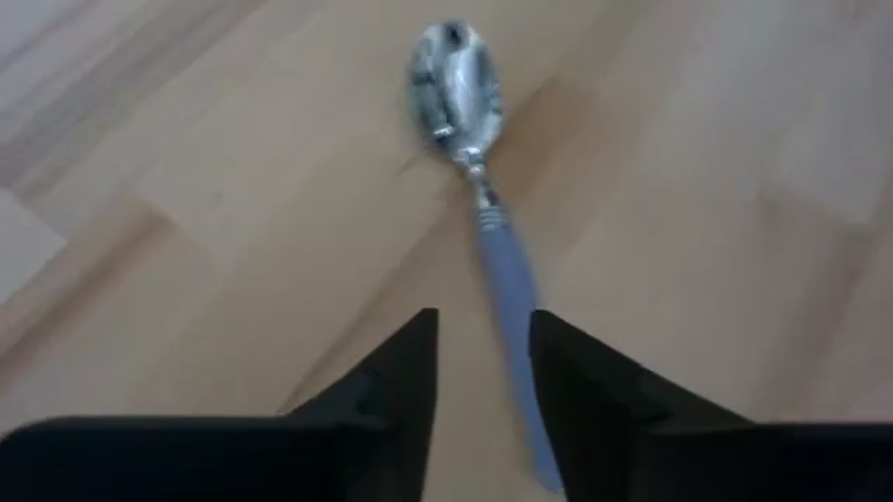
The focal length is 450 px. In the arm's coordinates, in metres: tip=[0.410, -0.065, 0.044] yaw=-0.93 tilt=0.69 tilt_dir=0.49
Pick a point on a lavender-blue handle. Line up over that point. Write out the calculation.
Lavender-blue handle: at (512, 286)
Where the gripper would land: (459, 358)
Error right in the picture ≈ 0.019 m
Error up in the picture ≈ 0.026 m
Picture right, in the arm's axes = (cos(yaw), sin(yaw)) = (cos(-0.93), sin(-0.93)) = (0.598, -0.802)
Picture up, in the arm's axes = (-sin(yaw), cos(yaw)) = (0.802, 0.598)
Move = error right × picture right + error up × picture up = 0.019 × (0.598, -0.802) + 0.026 × (0.802, 0.598) = (0.032, 0.000) m
Goal = tip + move = (0.410, -0.065) + (0.032, 0.000) = (0.442, -0.065) m
Length of the move = √(0.032² + 0.000²) = 0.032 m
Lined up before the move (within 0.02 m)? 0.032 ≥ 0.02, so no
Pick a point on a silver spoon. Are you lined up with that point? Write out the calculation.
Silver spoon: at (454, 89)
Where the gripper would land: (459, 358)
Error right in the picture ≈ -0.005 m
Error up in the picture ≈ 0.097 m
Picture right, in the arm's axes = (cos(yaw), sin(yaw)) = (cos(-0.93), sin(-0.93)) = (0.598, -0.802)
Picture up, in the arm's axes = (-sin(yaw), cos(yaw)) = (0.802, 0.598)
Move = error right × picture right + error up × picture up = -0.005 × (0.598, -0.802) + 0.097 × (0.802, 0.598) = (0.075, 0.062) m
Goal = tip + move = (0.410, -0.065) + (0.075, 0.062) = (0.485, -0.003) m
Length of the move = √(0.075² + 0.062²) = 0.097 m
Lined up (within 0.02 m)? 0.097 ≥ 0.02, so no
